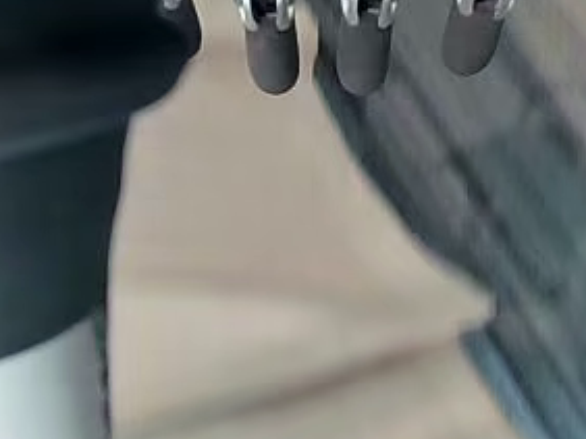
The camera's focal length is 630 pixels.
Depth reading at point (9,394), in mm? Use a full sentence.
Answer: In camera coordinates, point (9,394) has a depth of 61 millimeters.
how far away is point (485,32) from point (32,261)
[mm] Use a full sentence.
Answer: The real-world distance between point (32,261) and point (485,32) is approximately 143 millimeters.
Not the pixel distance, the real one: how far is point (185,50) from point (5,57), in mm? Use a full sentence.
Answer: The direct distance between point (185,50) and point (5,57) works out to 19 millimeters.
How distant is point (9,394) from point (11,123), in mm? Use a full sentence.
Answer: The direct distance between point (11,123) and point (9,394) works out to 27 millimeters.
